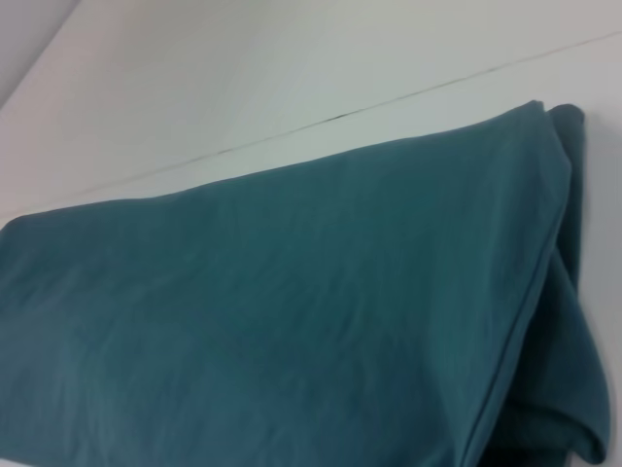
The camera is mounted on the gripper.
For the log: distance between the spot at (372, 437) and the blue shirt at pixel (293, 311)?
Around 93 millimetres.
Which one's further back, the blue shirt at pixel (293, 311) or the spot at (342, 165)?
I'd go with the spot at (342, 165).
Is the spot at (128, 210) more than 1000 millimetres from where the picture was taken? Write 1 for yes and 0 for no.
0
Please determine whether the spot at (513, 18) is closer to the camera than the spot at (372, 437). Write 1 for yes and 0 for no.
0
